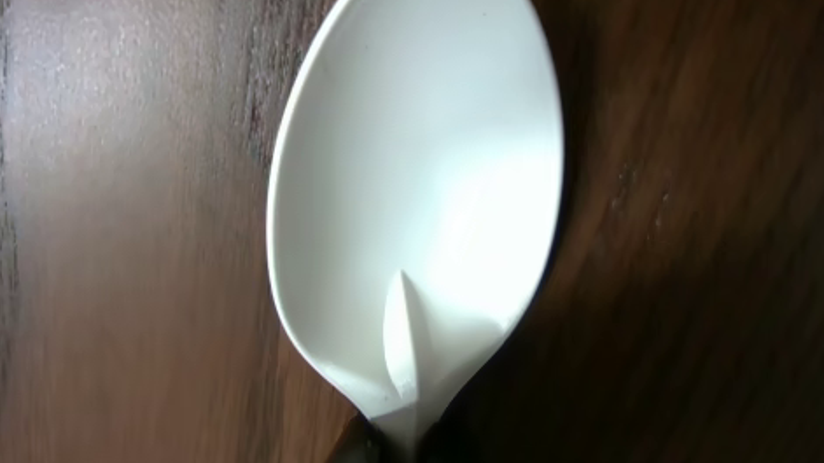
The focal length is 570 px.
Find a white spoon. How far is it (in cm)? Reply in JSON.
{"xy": [418, 194], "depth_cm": 7.7}
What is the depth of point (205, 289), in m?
0.086
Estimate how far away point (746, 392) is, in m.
0.093
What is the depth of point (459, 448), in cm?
8.1
